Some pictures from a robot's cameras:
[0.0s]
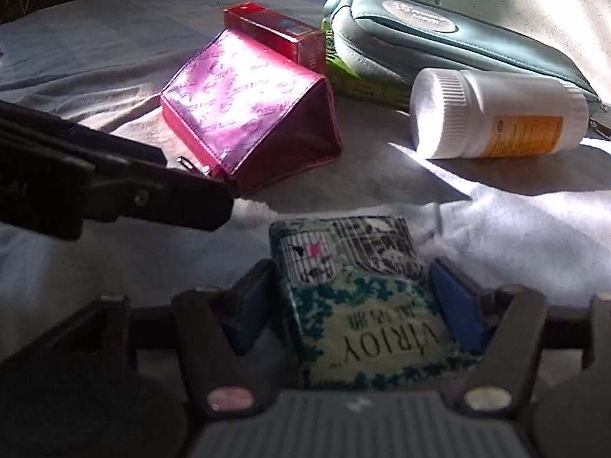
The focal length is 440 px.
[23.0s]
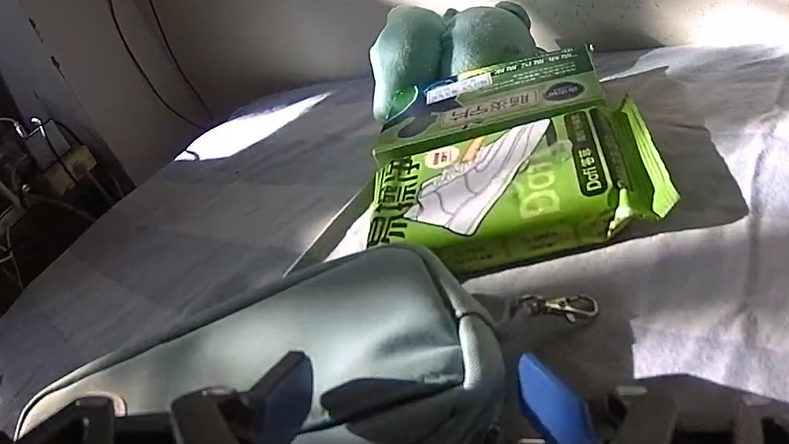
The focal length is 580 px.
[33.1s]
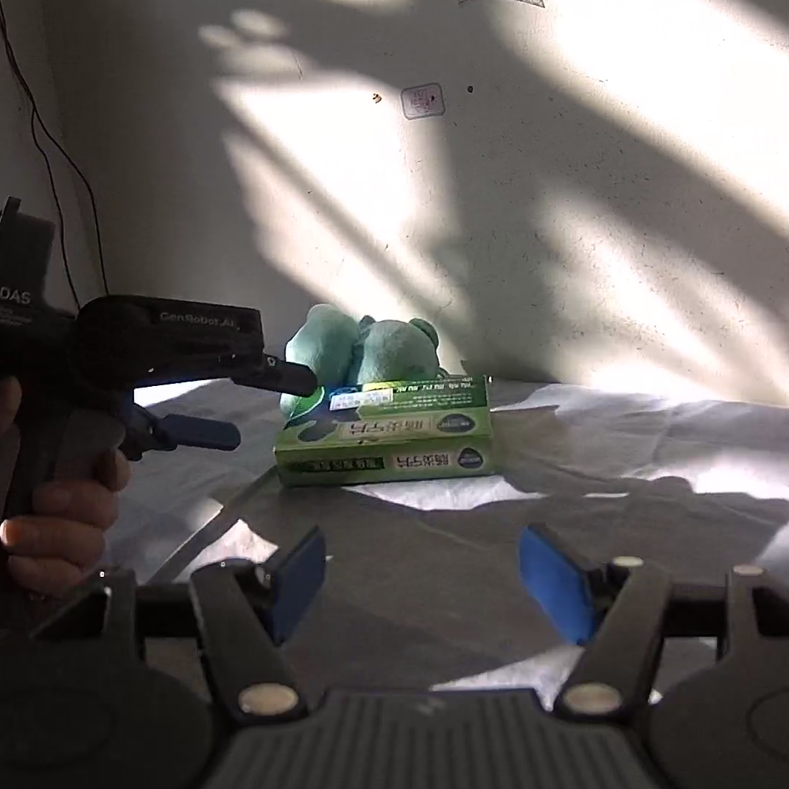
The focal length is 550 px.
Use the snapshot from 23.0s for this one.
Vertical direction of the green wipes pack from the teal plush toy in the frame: down
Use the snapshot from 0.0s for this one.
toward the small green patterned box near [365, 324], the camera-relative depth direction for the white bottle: closer
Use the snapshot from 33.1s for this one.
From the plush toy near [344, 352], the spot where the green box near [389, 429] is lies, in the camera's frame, 3.6cm to the right, 5.1cm down and 6.8cm back.
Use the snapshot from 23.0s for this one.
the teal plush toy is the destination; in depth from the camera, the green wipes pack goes farther
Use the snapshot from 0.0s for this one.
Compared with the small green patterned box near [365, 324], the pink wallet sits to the left in the photo.
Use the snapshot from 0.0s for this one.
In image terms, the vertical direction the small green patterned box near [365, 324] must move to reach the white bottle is up.
